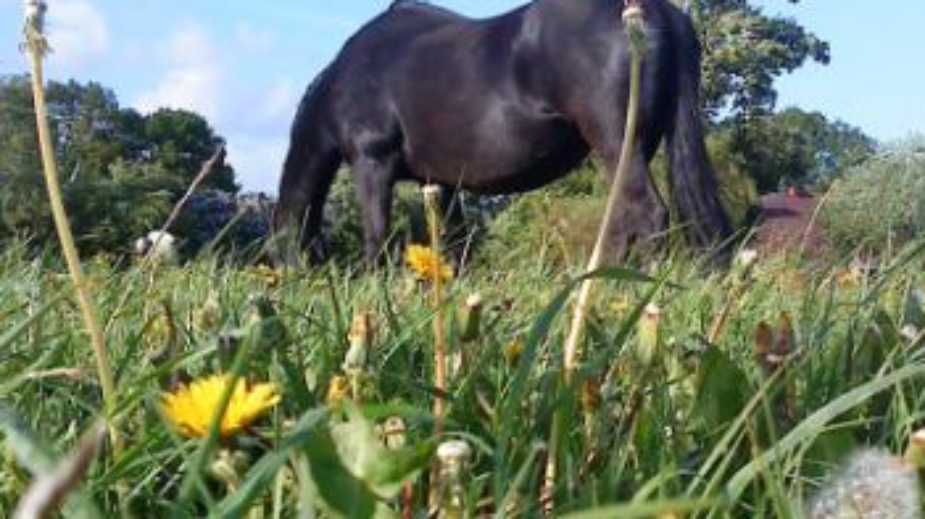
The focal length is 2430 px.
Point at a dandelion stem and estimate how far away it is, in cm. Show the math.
Location: (599, 238)
Edge pixels: (546, 512), (641, 6)
Apparent size = √((641 − 546)² + (512 − 6)²) = 515 px
Real size ≈ 22.0 cm
Depth = focal length × real size ÷ apparent size = 2430 × 22.0 ÷ 515 = 103.8 cm
